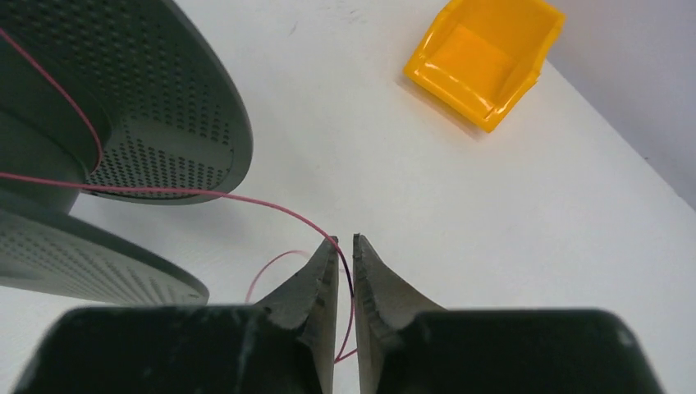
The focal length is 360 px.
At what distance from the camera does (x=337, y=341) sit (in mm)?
289

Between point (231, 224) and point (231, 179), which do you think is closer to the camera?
point (231, 179)

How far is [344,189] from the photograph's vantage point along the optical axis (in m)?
0.34

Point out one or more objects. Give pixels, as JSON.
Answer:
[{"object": "cable", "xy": [261, 202]}]

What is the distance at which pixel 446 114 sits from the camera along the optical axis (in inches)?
16.33

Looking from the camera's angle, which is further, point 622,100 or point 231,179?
point 622,100

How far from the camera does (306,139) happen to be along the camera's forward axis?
356mm

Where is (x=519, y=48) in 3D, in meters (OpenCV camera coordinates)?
(0.221, -0.197, 0.456)

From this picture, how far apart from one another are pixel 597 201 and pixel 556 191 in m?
0.06

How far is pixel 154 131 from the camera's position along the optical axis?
143 mm

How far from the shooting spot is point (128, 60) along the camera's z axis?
0.361ft

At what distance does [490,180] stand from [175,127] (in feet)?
1.11

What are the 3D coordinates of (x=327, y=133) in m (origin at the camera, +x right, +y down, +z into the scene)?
(-0.021, -0.069, 0.365)

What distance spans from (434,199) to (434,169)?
36 mm

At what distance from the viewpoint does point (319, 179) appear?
1.121 feet

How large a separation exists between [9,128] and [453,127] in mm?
381

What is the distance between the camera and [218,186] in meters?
0.18

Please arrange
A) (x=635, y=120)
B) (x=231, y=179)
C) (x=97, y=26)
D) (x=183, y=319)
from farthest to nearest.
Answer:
(x=635, y=120), (x=231, y=179), (x=97, y=26), (x=183, y=319)
